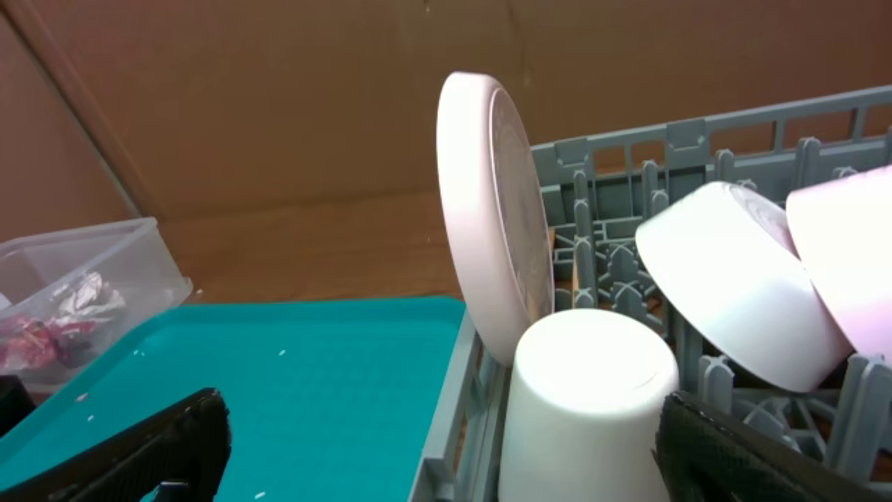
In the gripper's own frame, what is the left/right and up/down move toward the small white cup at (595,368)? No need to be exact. 5 cm right; 3 cm down
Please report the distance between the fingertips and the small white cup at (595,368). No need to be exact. 8 cm
